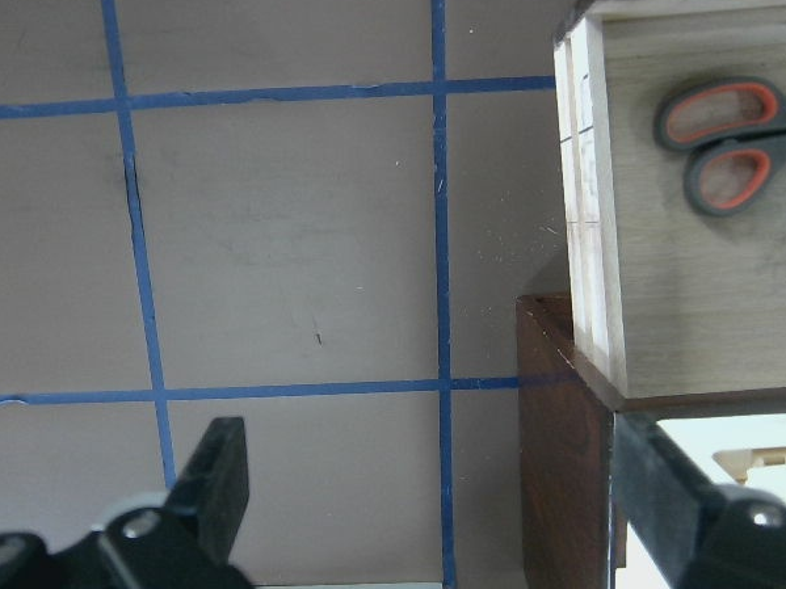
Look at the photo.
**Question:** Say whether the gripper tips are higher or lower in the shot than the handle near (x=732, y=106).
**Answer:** Lower.

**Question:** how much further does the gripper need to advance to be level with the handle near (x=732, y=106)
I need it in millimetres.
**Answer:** 224 mm.

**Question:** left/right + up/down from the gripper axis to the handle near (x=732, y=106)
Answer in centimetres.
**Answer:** 18.5 cm right; 9.2 cm up.

